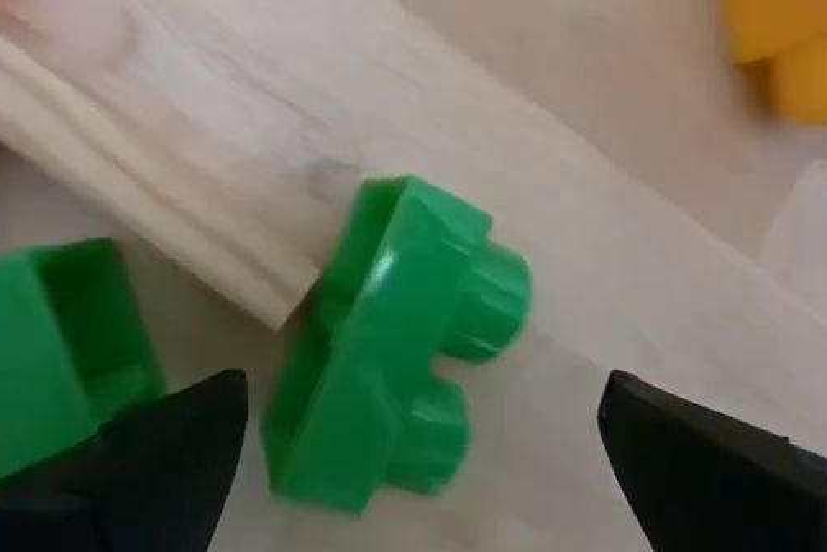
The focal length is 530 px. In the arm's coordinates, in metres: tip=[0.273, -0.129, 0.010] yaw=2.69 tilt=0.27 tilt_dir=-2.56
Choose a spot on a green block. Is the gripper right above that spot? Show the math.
Green block: pixel (425, 289)
Going straight down, the gripper lands at: (428, 388)
Offset right in the image: about -0.002 m
Offset up in the image: about 0.020 m
Image right, in the arm's axes = (cos(yaw), sin(yaw)) = (cos(2.69), sin(2.69)) = (-0.900, 0.436)
Image up, in the arm's axes = (-sin(yaw), cos(yaw)) = (-0.436, -0.900)
Move = offset right * image right + offset up * image up = -0.002 * (-0.900, 0.436) + 0.020 * (-0.436, -0.900) = (-0.007, -0.019) m
Goal = tip + move = (0.273, -0.129) + (-0.007, -0.019) = (0.266, -0.148) m
Distance to move = sqrt((-0.007)^2 + (-0.019)^2) = 0.02025 m
Lined up (within 0.02 m)? 0.02025 >= 0.02, so no
